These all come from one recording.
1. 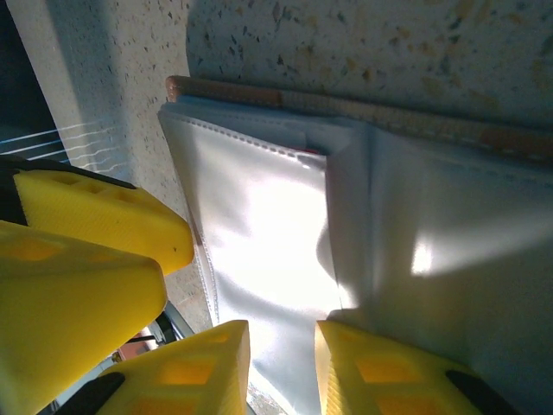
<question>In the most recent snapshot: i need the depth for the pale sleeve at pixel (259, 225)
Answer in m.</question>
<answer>0.095 m</answer>
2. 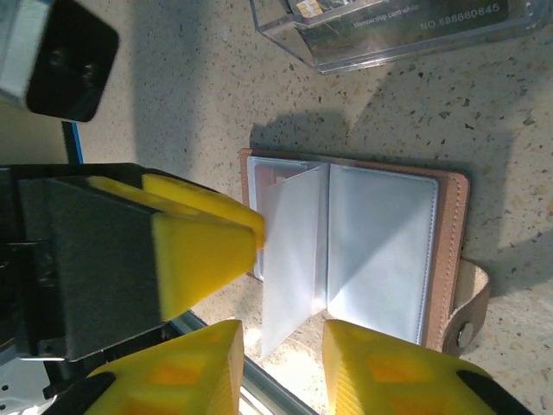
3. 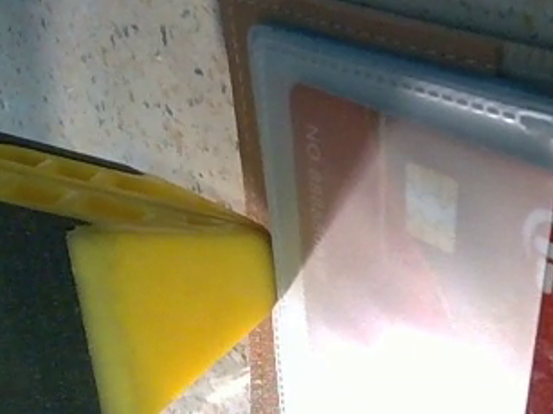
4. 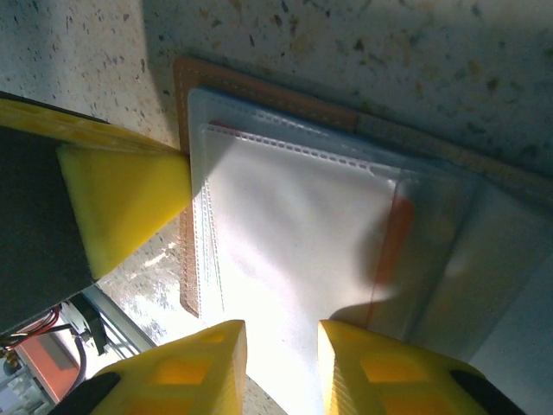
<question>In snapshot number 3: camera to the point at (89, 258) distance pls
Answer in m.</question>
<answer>0.104 m</answer>
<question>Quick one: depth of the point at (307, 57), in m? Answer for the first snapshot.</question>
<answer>0.071 m</answer>
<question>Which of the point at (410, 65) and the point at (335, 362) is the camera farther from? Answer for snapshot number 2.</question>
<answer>the point at (410, 65)</answer>
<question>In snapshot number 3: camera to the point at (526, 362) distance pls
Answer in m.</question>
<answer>0.087 m</answer>
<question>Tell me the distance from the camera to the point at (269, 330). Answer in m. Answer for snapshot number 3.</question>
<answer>0.147 m</answer>
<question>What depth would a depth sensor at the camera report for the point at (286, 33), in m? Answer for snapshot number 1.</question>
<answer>0.073 m</answer>
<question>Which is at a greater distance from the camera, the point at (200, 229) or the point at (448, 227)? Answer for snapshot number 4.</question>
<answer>the point at (200, 229)</answer>
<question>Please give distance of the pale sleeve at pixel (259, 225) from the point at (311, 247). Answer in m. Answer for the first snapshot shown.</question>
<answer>0.019 m</answer>
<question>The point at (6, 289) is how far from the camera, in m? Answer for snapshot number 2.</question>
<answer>0.111 m</answer>
